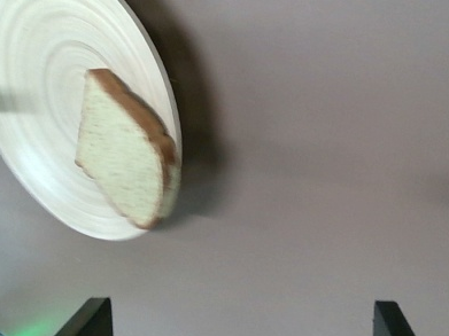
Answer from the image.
Vertical direction from the tool axis to the plate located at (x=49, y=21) in wrist view = up
end effector to the plate axial = 30 centimetres
hand lateral shift for the plate = left: 21 centimetres
the bread located at (x=126, y=151) forward distance from tips along the gripper's axis = 26 centimetres
